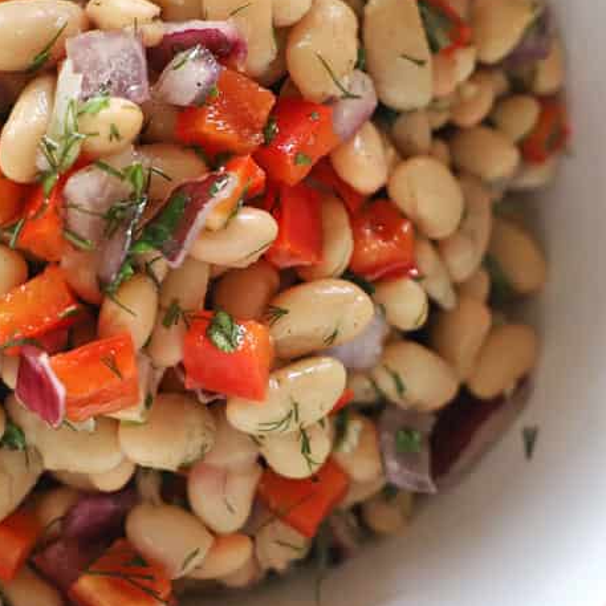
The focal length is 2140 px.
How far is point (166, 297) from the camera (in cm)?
30.3
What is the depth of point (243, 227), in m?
0.296
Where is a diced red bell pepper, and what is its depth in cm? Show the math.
Pixel: (304, 496)
Endpoints: (265, 504), (349, 484)
Size in pixels = sqrt((349 - 265)**2 + (504 - 484)**2) = 86 px
True size ~ 1.3 cm
Distance from the camera = focal length * true size / size in pixels = 2140 * 1.3 / 86 = 32.3 cm
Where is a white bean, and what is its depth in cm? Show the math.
Pixel: (292, 397)
Endpoints: (234, 426), (346, 371)
Size in pixels = sqrt((346 - 234)**2 + (426 - 371)**2) = 125 px
True size ~ 1.8 cm
Distance from the camera = focal length * true size / size in pixels = 2140 * 1.8 / 125 = 30.8 cm
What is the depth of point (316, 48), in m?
0.306
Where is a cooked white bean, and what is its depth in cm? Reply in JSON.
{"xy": [397, 49], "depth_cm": 31.4}
